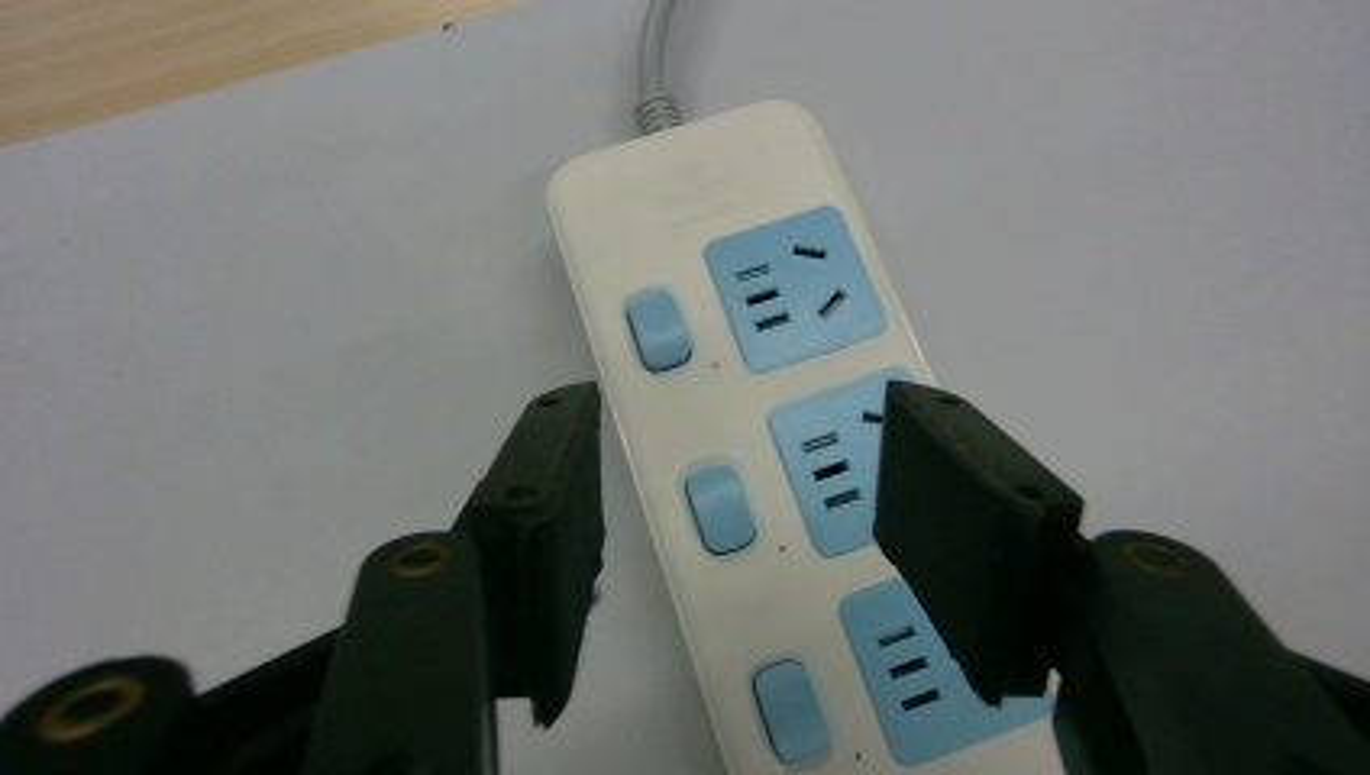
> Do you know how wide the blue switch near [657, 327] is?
About 1.2 centimetres across.
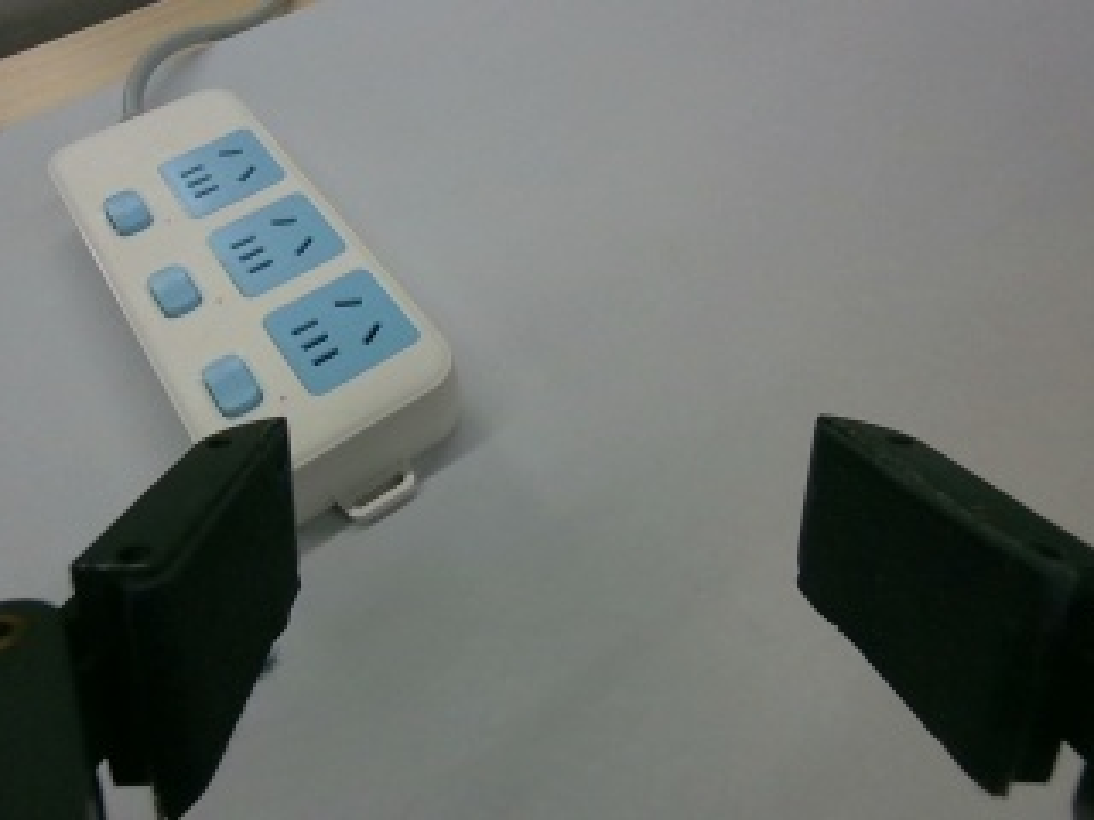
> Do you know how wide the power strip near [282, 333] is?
About 7.2 centimetres across.
